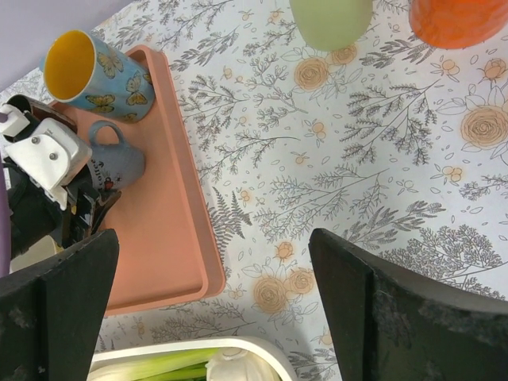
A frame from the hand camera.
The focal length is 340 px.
<question>Answer true or false: the grey coffee mug at (117, 159) is to the right of the orange mug at (453, 24).</question>
<answer>false</answer>
<question>If I tell a helper to swap the blue butterfly mug at (96, 79) with the orange mug at (453, 24), in which direction would they carry the orange mug at (453, 24) across the image, left or right?</question>
<answer>left</answer>
<question>If the camera had to dodge the grey coffee mug at (117, 159), which way should it dodge, right or left?</question>
<answer>right</answer>
<question>If the photo were a map with north at the top, would the blue butterfly mug at (96, 79) be south of the grey coffee mug at (117, 159)?</question>
<answer>no</answer>
<question>Taking the blue butterfly mug at (96, 79) as zero, is the gripper's sideways error toward the camera's right or left?</question>
<answer>right</answer>
